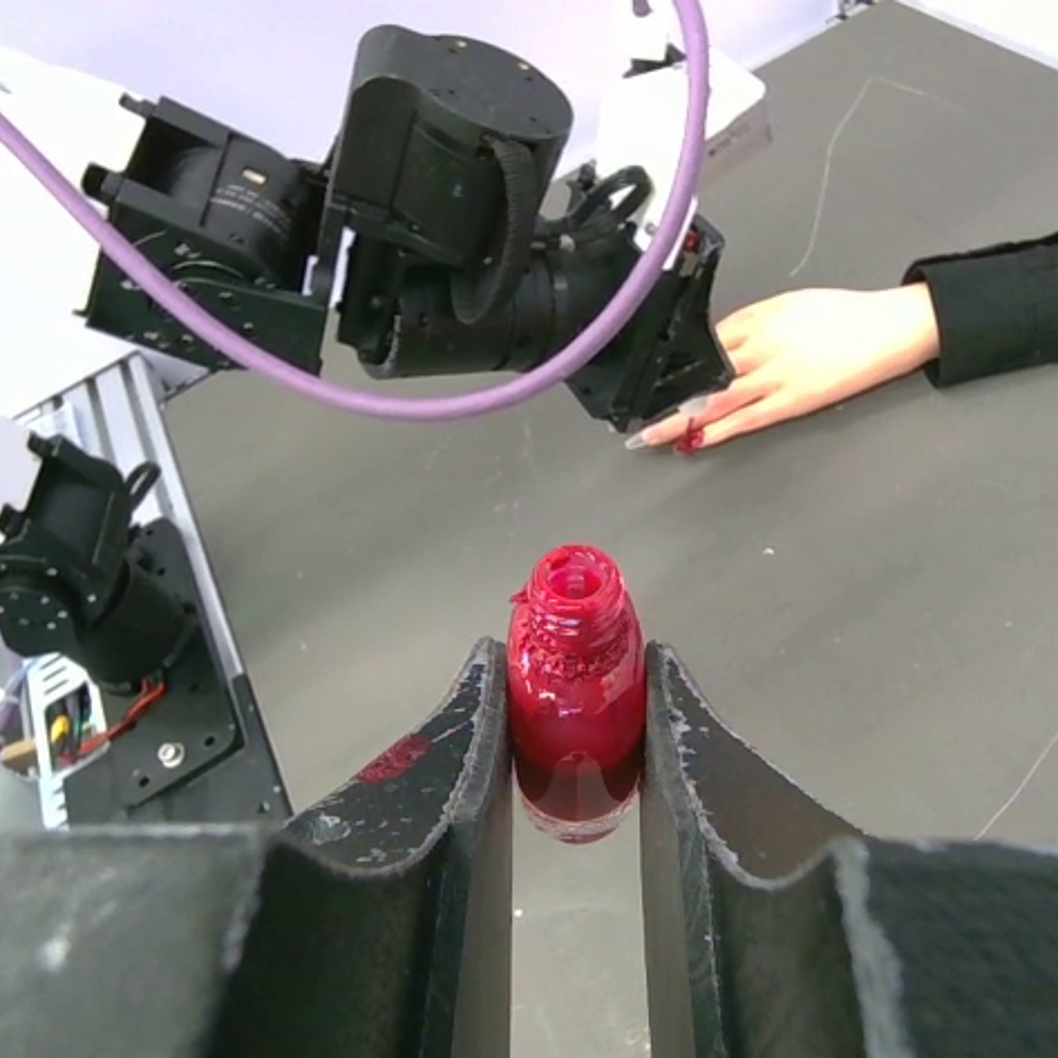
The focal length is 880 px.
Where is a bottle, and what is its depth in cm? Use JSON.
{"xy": [573, 647], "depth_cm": 12.0}
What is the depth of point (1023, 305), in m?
0.47
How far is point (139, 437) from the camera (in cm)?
66.2
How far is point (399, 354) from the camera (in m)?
0.33
